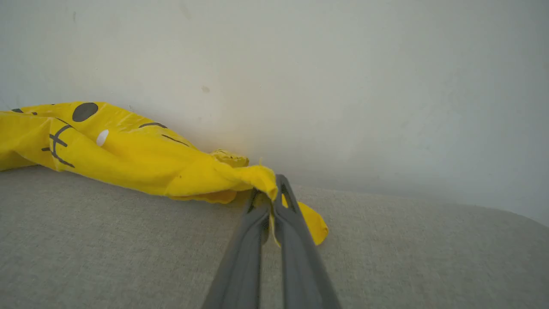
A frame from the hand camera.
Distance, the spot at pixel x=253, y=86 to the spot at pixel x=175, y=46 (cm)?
Straight line: 10cm.

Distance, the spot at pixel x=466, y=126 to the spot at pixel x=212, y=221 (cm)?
Straight line: 31cm.

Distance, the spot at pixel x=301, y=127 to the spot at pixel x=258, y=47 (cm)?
Straight line: 11cm.

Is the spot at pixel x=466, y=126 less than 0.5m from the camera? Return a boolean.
true

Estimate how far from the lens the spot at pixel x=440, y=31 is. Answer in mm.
Around 193mm.

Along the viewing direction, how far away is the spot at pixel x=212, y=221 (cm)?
The depth is 18cm.

